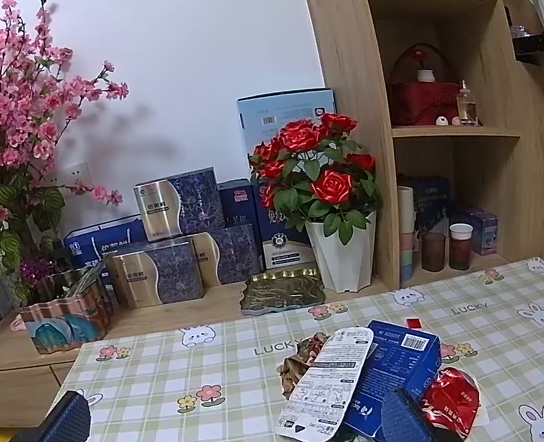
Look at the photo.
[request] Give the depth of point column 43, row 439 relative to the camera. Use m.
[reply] 0.065 m
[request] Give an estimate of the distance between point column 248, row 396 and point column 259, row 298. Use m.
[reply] 0.384 m
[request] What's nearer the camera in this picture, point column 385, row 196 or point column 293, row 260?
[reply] Point column 385, row 196
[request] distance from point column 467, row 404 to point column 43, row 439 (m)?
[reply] 0.482 m
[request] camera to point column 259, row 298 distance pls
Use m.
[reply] 0.888 m
